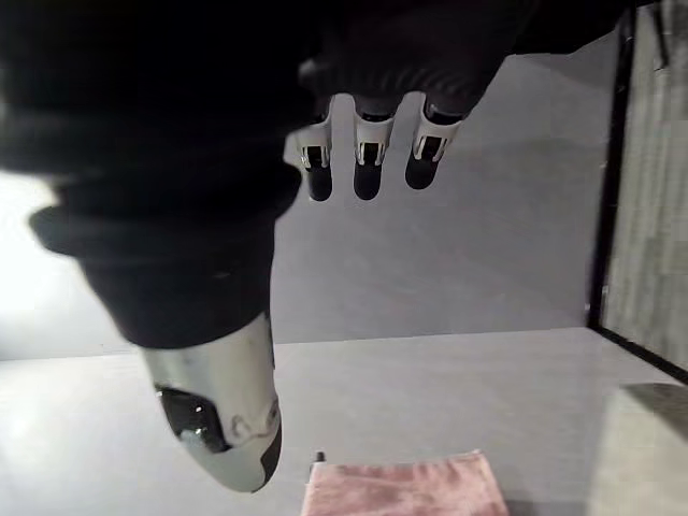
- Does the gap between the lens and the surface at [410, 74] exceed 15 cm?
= no
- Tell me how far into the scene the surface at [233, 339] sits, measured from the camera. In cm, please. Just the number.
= 7.9
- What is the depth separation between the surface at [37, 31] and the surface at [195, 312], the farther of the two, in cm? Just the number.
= 2.9
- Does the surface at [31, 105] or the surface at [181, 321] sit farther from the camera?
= surface at [181, 321]
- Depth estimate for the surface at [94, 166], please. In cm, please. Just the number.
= 4.7
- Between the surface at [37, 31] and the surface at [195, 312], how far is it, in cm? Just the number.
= 4.9
